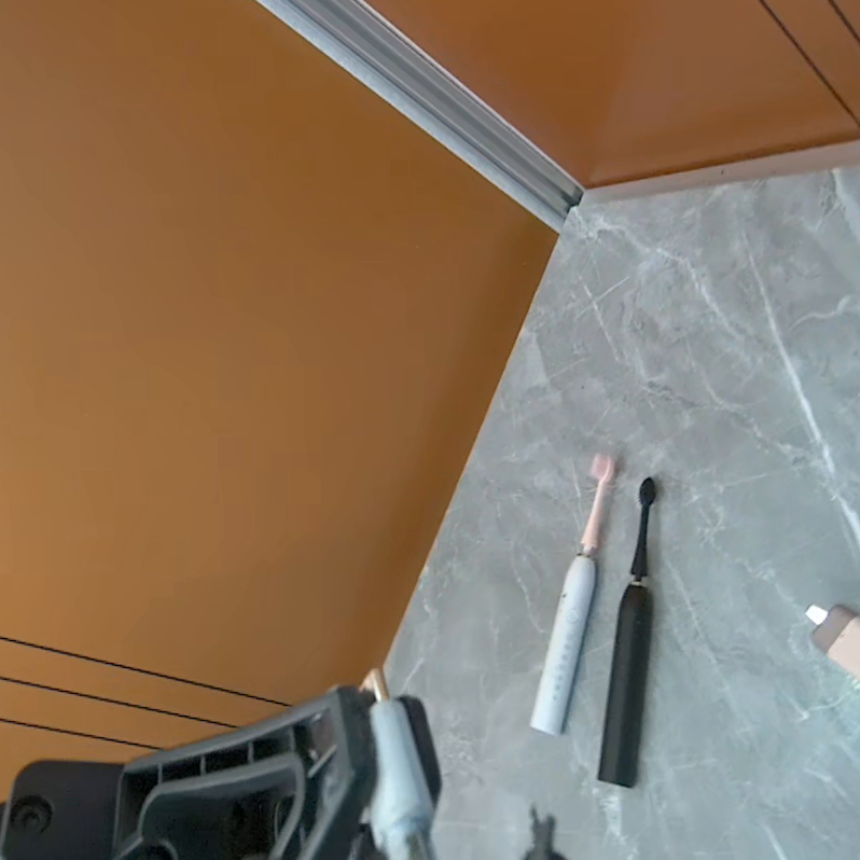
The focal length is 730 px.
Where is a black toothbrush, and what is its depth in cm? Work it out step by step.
Location: (636, 606)
Opposite edges: (616, 783), (649, 478)
Span in the image = sqrt((649 - 616)^2 + (783 - 478)^2) = 307 px
Physical span ≈ 21.7 cm
Distance from the camera = focal length * physical span / span in the image = 730 * 21.7 / 307 = 51.6 cm
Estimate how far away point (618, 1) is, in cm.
53.4
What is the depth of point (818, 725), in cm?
42.8
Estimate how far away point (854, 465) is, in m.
0.461
